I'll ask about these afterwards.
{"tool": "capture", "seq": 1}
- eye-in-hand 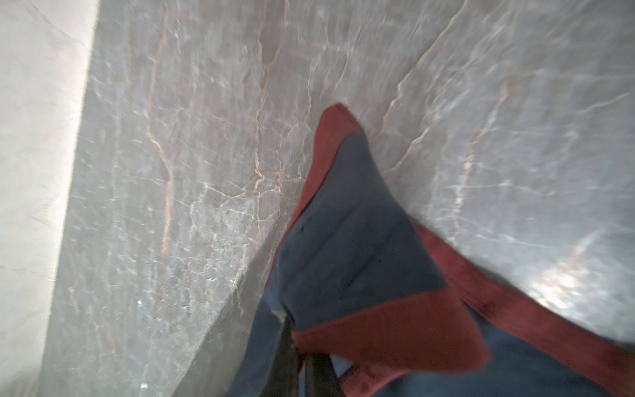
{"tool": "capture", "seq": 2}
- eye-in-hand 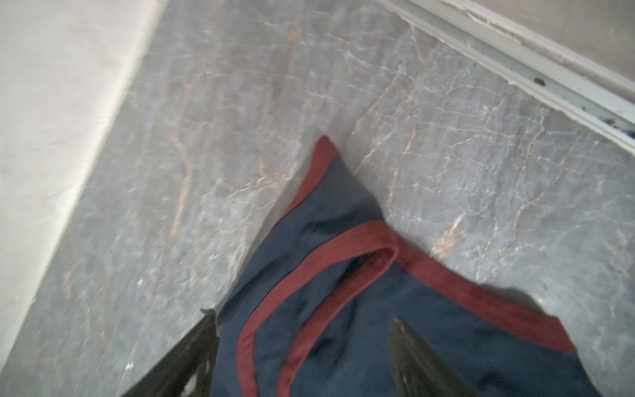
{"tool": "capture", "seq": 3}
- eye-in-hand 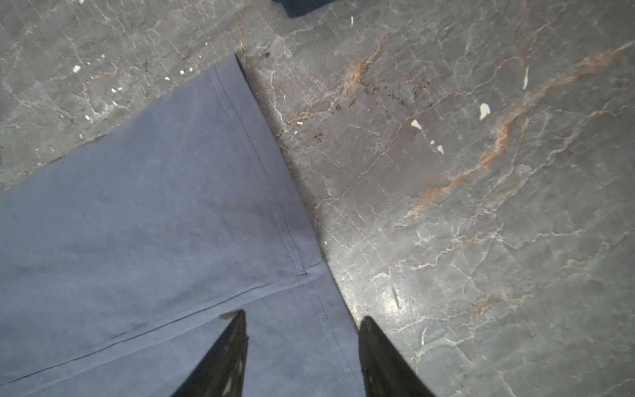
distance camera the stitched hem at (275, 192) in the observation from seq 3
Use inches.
6.8
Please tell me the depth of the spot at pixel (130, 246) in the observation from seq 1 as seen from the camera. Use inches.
9.3
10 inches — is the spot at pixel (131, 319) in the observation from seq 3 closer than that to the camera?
Yes
